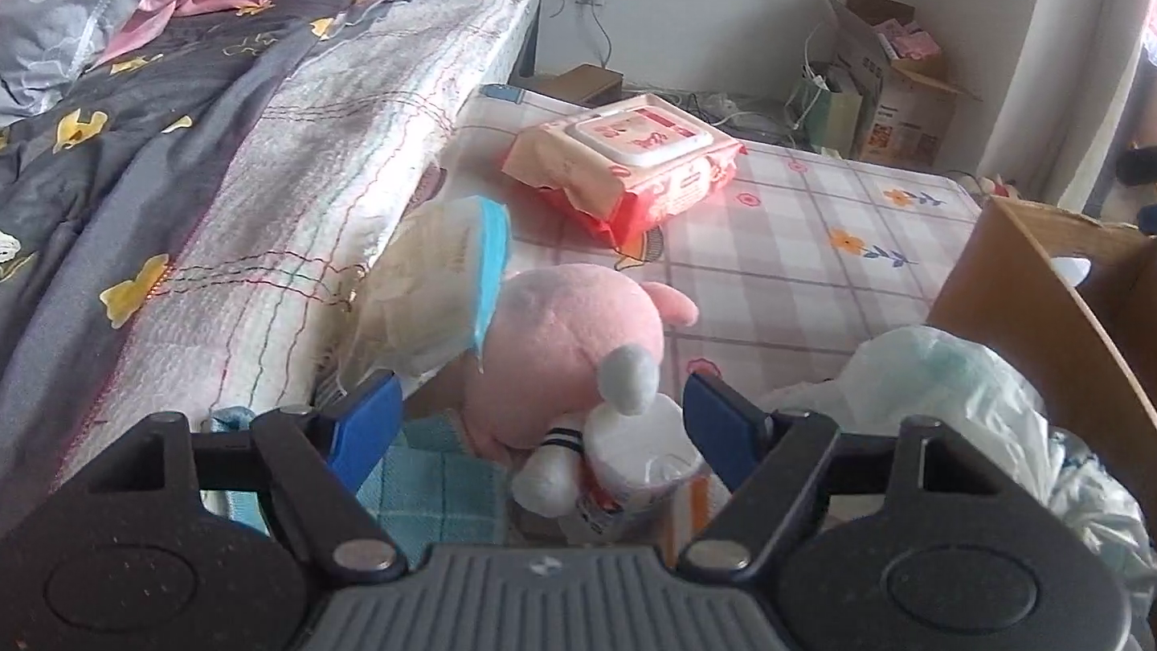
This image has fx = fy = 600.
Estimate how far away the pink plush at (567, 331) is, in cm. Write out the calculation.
Physical span ≈ 9.9 cm
Edges: (463, 404), (637, 283)
Span in pixels = √((637 - 463)² + (404 - 283)²) = 212 px
Distance from the camera = focal length · physical span / span in pixels = 600 · 9.9 / 212 = 28.0 cm
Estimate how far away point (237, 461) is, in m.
0.08
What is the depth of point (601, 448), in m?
0.22
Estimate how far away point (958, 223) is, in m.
0.51
